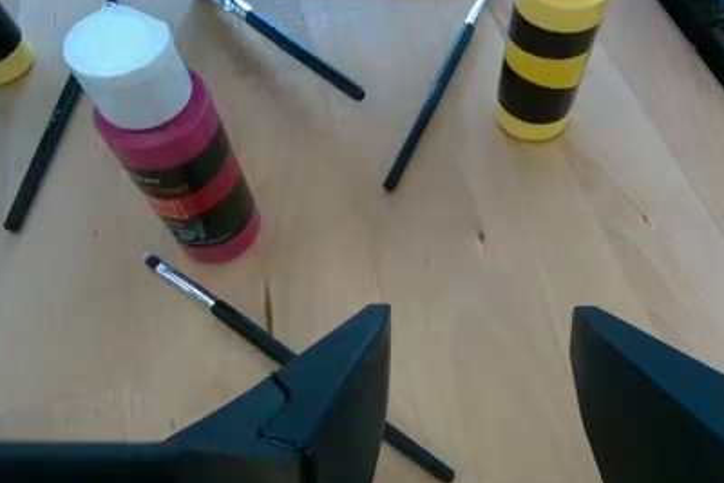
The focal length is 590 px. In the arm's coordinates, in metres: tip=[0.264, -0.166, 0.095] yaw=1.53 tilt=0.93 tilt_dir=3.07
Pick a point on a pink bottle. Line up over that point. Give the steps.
Pink bottle: pixel (167, 142)
Going straight down, the gripper lands at: (443, 454)
Gap right in the picture: about -0.084 m
Gap up in the picture: about 0.069 m
Picture right, in the arm's axes = (cos(yaw), sin(yaw)) = (cos(1.53), sin(1.53)) = (0.041, 0.999)
Picture up, in the arm's axes = (-sin(yaw), cos(yaw)) = (-0.999, 0.041)
Move = gap right * picture right + gap up * picture up = -0.084 * (0.041, 0.999) + 0.069 * (-0.999, 0.041) = (-0.072, -0.081) m
New position = tip + move = (0.264, -0.166) + (-0.072, -0.081) = (0.192, -0.247) m
Distance to move = sqrt((-0.072)^2 + (-0.081)^2) = 0.108 m
Lined up to begin with (within 0.02 m)? 0.108 >= 0.02, so no
